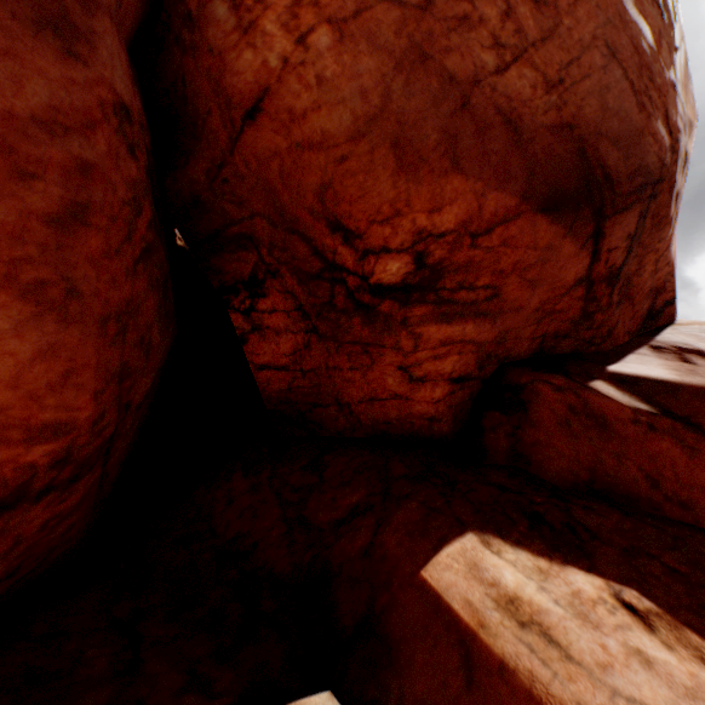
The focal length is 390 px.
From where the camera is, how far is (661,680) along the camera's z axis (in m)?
3.70

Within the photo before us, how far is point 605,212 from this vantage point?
19.7 feet

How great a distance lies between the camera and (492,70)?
524 cm

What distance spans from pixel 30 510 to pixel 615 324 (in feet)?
30.3

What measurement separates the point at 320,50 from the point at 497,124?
2551 mm

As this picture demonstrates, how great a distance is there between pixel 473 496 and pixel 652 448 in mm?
2747

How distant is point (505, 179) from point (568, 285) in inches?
89.7

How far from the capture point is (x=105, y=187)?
3361mm

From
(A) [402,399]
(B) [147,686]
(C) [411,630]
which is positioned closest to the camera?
(B) [147,686]

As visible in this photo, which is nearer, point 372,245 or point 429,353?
point 372,245

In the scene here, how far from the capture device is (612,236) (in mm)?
6360

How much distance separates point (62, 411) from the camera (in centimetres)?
333

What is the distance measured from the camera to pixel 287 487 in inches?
246

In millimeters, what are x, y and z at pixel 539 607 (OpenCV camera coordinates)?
(1990, 2703, 4207)

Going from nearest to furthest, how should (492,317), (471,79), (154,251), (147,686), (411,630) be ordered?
(147,686), (411,630), (154,251), (471,79), (492,317)

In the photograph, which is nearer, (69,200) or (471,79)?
(69,200)

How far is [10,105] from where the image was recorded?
104 inches

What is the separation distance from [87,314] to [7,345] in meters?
0.61

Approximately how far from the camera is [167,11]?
525 cm

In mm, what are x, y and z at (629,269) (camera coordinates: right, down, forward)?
(5265, -1589, 7364)

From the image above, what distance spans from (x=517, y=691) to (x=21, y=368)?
5082 mm

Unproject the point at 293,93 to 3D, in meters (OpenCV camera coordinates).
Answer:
(-0.73, -3.25, 4.77)

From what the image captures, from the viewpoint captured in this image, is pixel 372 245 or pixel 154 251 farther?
pixel 372 245
